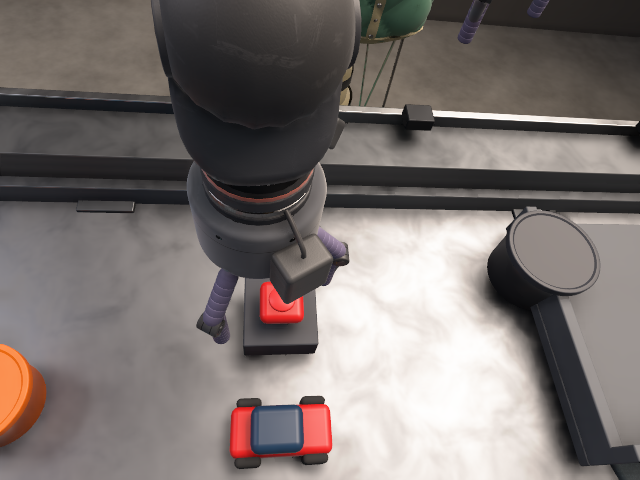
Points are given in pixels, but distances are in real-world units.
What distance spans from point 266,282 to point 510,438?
1.054 ft

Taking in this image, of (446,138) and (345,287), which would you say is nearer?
(345,287)

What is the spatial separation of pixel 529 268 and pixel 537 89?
5.865ft

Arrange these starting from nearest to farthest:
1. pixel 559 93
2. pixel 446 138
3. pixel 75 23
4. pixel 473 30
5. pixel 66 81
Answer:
1. pixel 473 30
2. pixel 446 138
3. pixel 66 81
4. pixel 75 23
5. pixel 559 93

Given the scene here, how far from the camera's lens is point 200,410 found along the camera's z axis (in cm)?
45.6

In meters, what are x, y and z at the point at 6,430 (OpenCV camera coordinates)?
(-0.278, 0.169, 0.385)

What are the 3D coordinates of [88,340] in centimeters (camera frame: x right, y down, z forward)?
(-25.5, 11.1, 47.7)

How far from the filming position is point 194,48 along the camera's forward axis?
14.5 centimetres

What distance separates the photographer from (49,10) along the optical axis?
1822mm

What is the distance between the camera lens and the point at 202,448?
439mm

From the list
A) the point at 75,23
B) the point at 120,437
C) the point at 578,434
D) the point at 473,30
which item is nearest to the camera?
the point at 473,30

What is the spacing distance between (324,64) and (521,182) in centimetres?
53.2

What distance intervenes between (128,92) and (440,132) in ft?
4.731

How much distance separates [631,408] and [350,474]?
32.8cm

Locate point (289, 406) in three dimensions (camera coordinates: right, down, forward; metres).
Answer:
(-0.030, 0.165, 0.431)

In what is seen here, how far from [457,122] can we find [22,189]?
0.565m

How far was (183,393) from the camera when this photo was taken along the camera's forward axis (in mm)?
463

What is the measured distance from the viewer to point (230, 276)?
0.936 ft

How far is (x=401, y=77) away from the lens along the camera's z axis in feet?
6.208

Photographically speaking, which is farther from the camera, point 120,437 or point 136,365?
point 136,365

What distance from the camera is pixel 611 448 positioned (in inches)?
16.76

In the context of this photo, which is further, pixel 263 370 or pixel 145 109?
pixel 145 109

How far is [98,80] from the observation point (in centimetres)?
166.2
